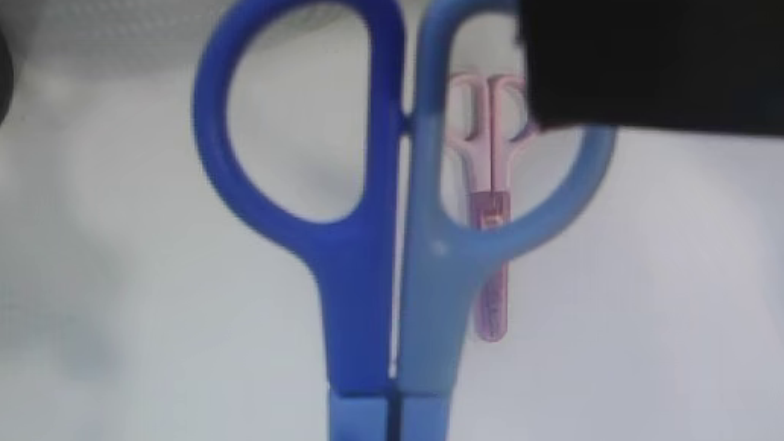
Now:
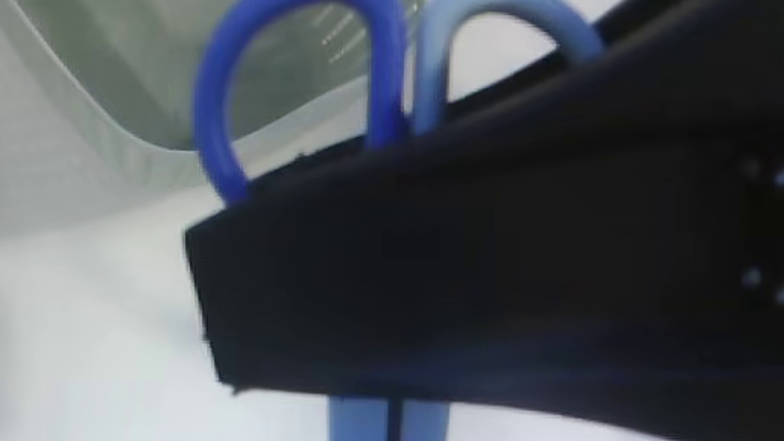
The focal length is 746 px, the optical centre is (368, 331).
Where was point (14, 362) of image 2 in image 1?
[146, 209]
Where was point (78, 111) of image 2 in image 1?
out of view
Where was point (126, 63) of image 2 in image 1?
out of view
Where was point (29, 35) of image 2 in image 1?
out of view
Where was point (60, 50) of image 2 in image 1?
out of view
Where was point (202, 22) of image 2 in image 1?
out of view
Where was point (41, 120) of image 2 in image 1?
out of view
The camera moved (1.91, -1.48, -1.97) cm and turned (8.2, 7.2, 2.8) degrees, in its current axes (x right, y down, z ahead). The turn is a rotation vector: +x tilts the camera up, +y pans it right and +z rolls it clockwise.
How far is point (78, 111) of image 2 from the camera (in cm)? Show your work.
Same point in image 1: out of view, so can't triangulate
Estimated depth: about 30.0 cm
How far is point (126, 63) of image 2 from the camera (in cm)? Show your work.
Same point in image 1: out of view, so can't triangulate
Estimated depth: about 35.9 cm
